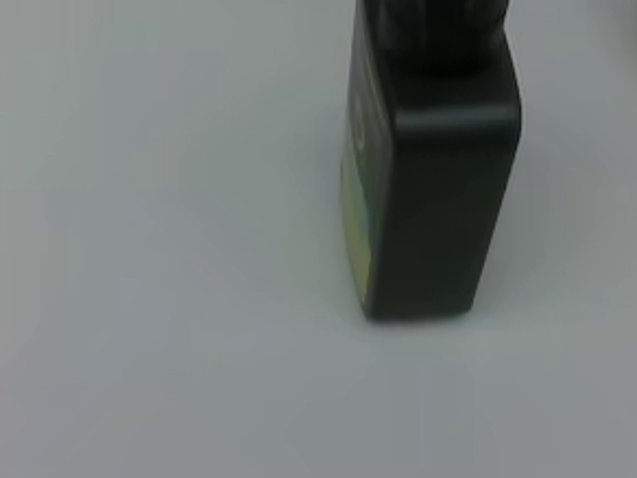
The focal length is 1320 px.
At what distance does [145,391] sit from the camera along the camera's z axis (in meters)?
0.399

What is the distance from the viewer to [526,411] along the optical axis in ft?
1.316

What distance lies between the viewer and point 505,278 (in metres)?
0.426

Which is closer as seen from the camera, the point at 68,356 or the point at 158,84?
the point at 68,356

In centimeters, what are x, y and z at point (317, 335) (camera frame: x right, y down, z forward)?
(0.0, 3.0, 41.2)

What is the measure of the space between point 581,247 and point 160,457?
0.497ft

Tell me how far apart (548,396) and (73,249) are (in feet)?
0.511

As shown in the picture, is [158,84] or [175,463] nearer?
[175,463]

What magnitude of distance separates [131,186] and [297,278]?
65 millimetres

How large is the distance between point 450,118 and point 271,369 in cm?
11.1

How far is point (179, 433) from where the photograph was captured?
39.2 cm

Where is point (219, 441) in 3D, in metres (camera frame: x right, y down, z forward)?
(-0.029, 0.059, 0.391)

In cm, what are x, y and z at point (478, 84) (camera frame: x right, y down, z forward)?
(4.1, -3.9, 33.5)

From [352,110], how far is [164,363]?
96mm

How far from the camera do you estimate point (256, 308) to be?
16.39 inches

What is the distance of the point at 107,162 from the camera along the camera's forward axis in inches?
17.48

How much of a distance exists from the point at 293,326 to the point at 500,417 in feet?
0.224

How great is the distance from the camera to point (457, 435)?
396 mm

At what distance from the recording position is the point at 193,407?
39.7 centimetres

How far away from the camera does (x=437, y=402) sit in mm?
402

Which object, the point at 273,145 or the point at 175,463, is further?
the point at 273,145
